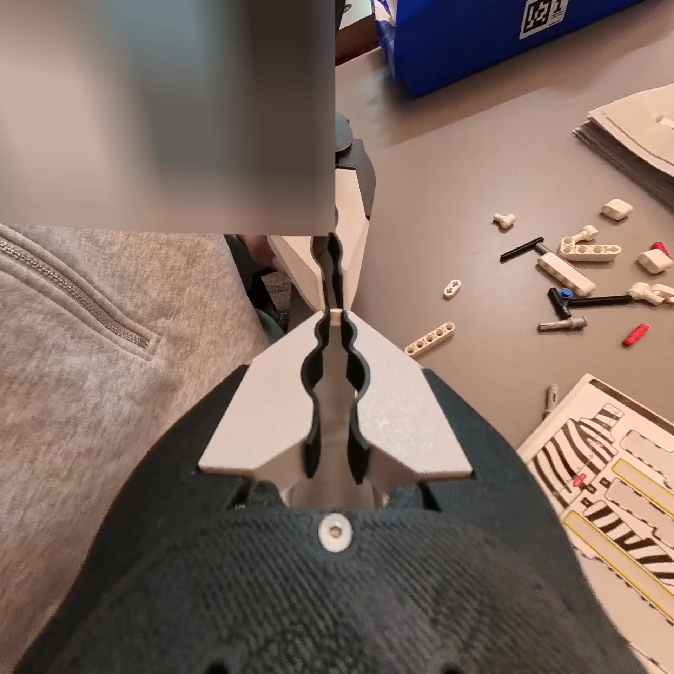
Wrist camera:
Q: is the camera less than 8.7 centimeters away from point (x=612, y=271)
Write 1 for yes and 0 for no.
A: 0
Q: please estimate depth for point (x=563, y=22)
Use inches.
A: roughly 11.5 inches
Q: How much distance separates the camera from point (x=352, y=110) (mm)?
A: roughly 384 millimeters
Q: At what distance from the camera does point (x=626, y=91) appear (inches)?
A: roughly 9.7 inches
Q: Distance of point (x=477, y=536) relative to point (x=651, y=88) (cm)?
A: roughly 39.1 centimeters
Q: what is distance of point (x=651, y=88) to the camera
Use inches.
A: roughly 9.4 inches
